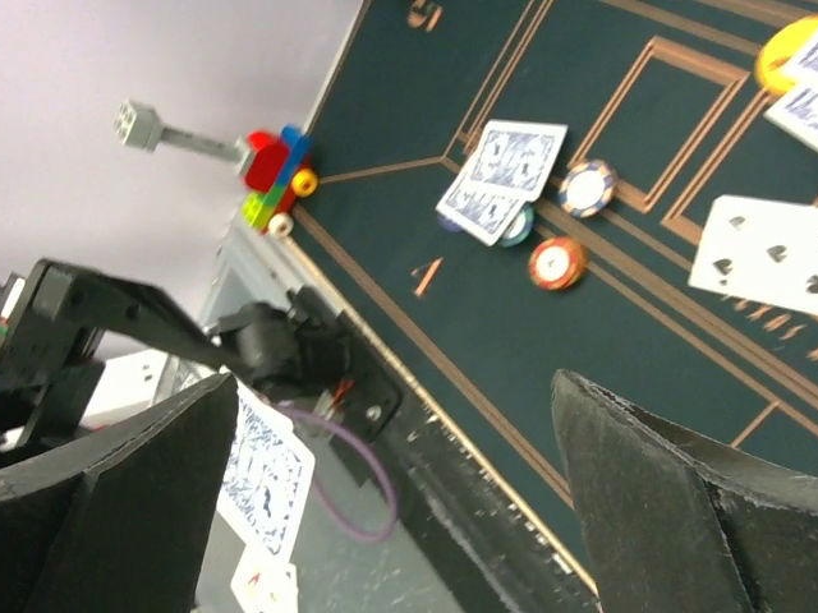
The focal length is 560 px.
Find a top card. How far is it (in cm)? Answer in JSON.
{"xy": [511, 160], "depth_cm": 47.9}
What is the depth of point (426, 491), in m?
0.531
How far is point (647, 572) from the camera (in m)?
0.093
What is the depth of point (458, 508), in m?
0.506
